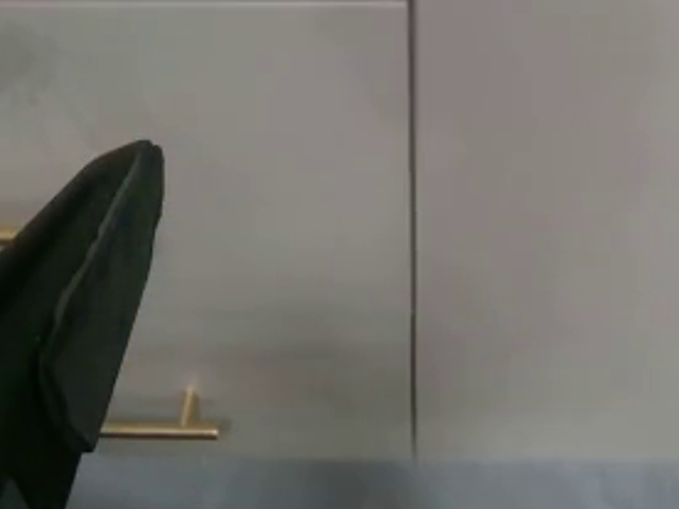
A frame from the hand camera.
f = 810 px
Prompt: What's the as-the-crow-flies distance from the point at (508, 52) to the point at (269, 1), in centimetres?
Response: About 10.3 cm.

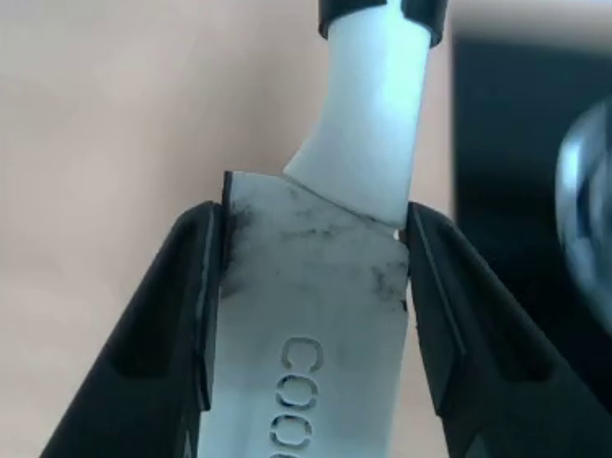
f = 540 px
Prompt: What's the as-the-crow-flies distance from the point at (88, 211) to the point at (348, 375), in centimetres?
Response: About 32.3 cm.

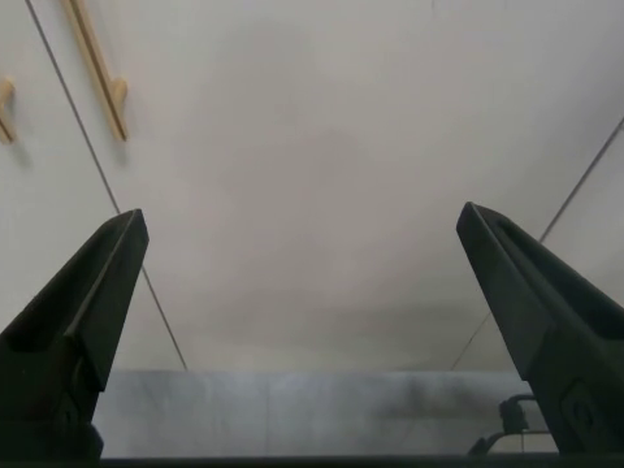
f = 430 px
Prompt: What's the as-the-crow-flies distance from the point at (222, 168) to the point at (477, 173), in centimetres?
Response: About 21.4 cm.

